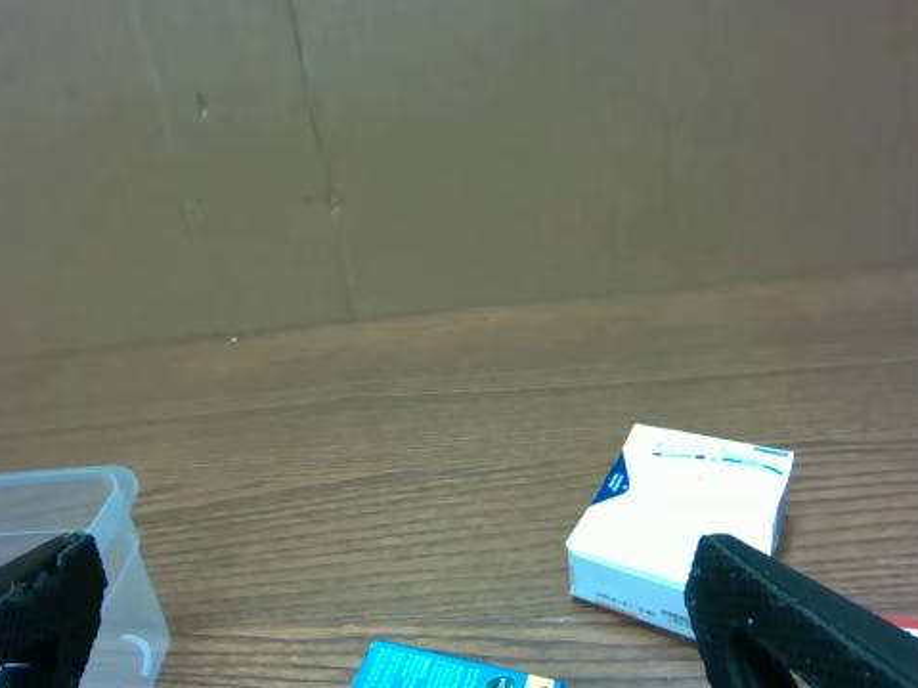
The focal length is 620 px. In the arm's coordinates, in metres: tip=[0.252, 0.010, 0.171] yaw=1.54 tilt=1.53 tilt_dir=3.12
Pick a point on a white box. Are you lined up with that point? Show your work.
White box: at (681, 532)
Where the gripper would land if lowered vertically: below the image
Offset right in the image ≈ 0.112 m
Offset up in the image ≈ 0.144 m
Image right, in the arm's axes = (cos(yaw), sin(yaw)) = (cos(1.54), sin(1.54)) = (0.031, 1.000)
Image up, in the arm's axes = (-sin(yaw), cos(yaw)) = (-1.000, 0.031)
Move = offset right × image right + offset up × image up = 0.112 × (0.031, 1.000) + 0.144 × (-1.000, 0.031) = (-0.141, 0.116) m
Goal = tip + move = (0.252, 0.010) + (-0.141, 0.116) = (0.111, 0.126) m
Distance to move = √((-0.141)² + 0.116²) = 0.183 m
Lined up (within 0.02 m)? 0.183 ≥ 0.02, so no
